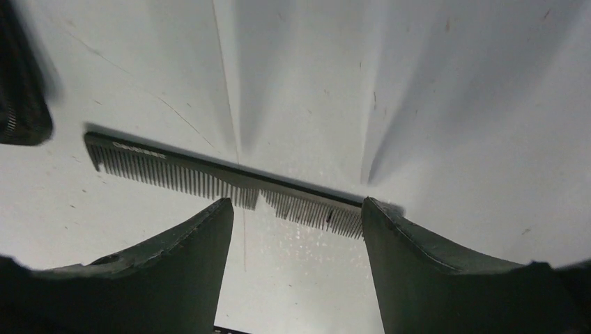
Query: In this image, how far are the gripper's fingertips from the comb at pixel (306,204) in millimeters? A rough figure will do. Just the number.
Result: 20
